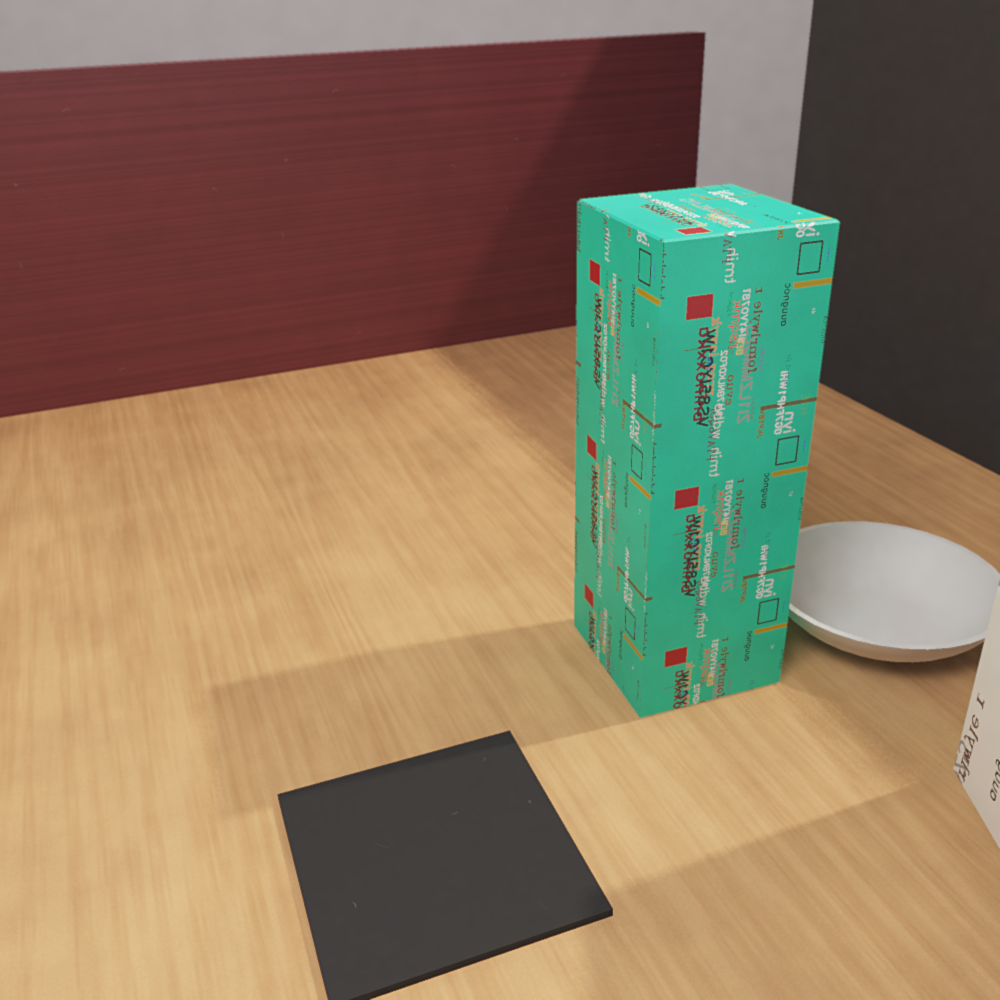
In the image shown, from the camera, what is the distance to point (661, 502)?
0.38 m

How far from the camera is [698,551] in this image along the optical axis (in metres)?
0.40

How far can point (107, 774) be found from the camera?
408mm

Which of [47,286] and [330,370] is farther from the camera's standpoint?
[330,370]

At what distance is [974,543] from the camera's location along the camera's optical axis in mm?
549

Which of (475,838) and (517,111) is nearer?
(475,838)

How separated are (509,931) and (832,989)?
0.10 metres

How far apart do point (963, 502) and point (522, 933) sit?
0.40 metres

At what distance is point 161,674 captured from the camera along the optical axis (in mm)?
466

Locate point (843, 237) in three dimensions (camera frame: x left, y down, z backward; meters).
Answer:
(-0.306, -0.234, -0.895)

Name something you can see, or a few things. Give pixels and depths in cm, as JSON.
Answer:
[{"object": "bowl", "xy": [890, 591], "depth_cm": 50.3}, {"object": "tile", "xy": [433, 866], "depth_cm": 35.8}]

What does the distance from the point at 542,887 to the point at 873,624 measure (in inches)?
8.73

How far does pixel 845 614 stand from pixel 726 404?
169mm

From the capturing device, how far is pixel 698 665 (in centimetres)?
42.6

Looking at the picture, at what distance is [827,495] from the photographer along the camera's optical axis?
1.976 ft

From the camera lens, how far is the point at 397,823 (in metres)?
0.38

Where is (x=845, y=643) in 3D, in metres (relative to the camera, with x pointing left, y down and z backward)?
(-0.151, 0.063, -0.438)

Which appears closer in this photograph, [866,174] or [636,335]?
[636,335]
